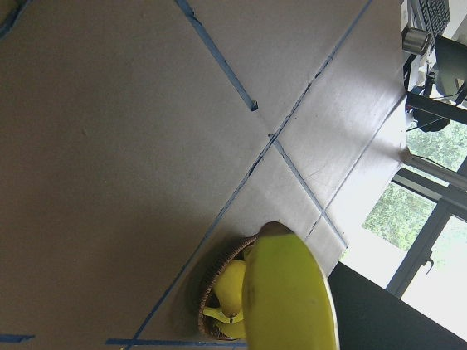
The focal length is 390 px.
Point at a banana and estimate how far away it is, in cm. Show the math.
Pixel: (288, 306)
Endpoints: (245, 316), (333, 307)
Apparent size = sqrt((333 - 245)^2 + (316 - 307)^2) = 88 px
Physical size ≈ 3.2 cm
Depth = focal length * physical size / apparent size = 390 * 3.2 / 88 = 14.2 cm
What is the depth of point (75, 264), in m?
0.44
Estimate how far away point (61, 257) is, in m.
0.42
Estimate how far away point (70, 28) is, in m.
0.32
